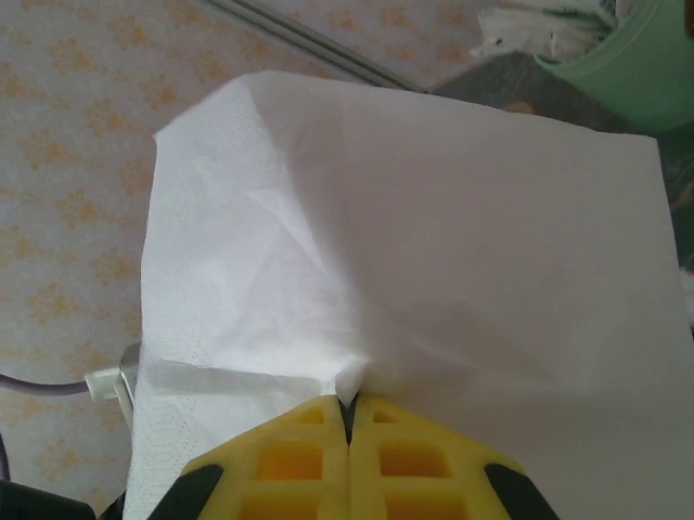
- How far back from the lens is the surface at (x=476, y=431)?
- 11.0 cm
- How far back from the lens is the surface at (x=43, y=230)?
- 59.6 cm
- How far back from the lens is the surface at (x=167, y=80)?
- 67.9 cm
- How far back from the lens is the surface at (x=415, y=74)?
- 84.1 cm
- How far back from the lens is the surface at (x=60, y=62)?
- 61.0 cm
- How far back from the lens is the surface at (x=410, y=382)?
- 10.0 cm
